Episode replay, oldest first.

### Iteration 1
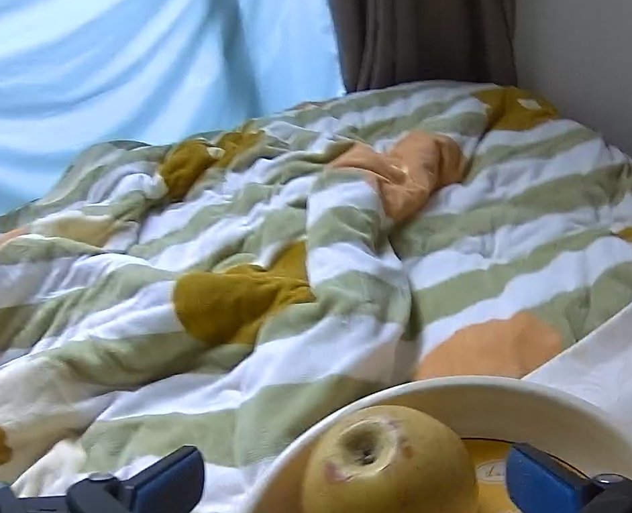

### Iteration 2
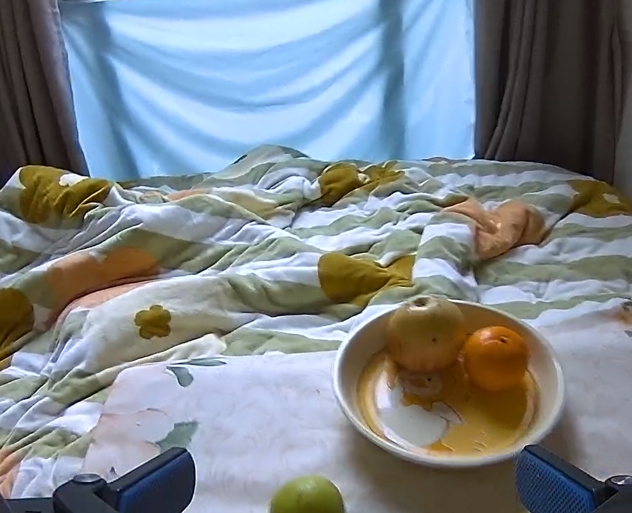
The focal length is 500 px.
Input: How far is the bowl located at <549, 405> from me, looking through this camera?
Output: 0.355 metres
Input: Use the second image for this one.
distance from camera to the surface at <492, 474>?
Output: 0.333 metres
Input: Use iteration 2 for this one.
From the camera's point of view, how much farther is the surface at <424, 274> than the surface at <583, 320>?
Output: 0.301 metres
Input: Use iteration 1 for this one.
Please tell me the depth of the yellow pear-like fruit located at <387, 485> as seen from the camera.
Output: 0.155 metres
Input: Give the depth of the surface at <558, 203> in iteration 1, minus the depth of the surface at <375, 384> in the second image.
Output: 0.234 metres
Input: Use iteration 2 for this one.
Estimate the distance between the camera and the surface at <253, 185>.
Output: 1.270 metres
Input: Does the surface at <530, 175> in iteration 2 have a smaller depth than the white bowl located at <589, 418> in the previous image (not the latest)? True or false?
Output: false
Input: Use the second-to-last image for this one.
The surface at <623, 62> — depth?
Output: 0.816 metres
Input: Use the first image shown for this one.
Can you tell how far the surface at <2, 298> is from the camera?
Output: 0.638 metres
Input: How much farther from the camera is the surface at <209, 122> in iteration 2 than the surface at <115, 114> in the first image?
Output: 0.361 metres
